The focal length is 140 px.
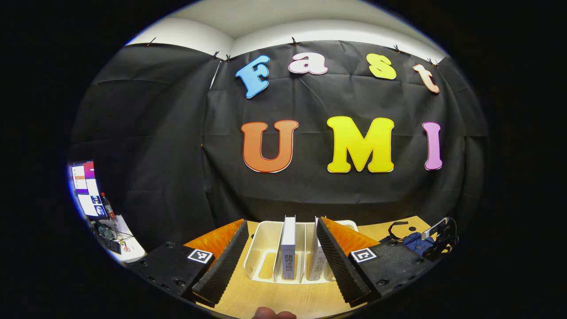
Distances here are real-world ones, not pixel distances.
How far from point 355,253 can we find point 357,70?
86.2 cm

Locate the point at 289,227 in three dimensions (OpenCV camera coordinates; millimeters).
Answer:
(16, 199, 334)

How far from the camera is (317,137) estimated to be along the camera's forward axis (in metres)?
0.63

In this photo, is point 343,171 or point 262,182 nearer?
point 343,171

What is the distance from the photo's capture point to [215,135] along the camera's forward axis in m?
0.76

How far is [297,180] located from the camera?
666 millimetres

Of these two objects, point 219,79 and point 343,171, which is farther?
point 219,79

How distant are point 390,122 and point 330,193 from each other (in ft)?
1.61

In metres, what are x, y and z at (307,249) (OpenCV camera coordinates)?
(0.090, 0.378, 0.428)

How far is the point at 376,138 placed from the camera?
0.53m

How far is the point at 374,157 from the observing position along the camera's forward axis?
0.54 m

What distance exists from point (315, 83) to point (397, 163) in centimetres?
61.1

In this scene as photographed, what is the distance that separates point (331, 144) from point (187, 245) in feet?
2.08

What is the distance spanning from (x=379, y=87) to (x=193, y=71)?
1123mm

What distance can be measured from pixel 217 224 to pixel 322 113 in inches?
41.08

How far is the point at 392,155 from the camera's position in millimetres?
514

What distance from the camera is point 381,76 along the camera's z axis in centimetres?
47.2

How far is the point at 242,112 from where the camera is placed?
2.482 ft

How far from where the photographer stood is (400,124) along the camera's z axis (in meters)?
0.48

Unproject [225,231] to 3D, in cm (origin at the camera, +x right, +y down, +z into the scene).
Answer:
(-5.8, 7.9, 11.5)
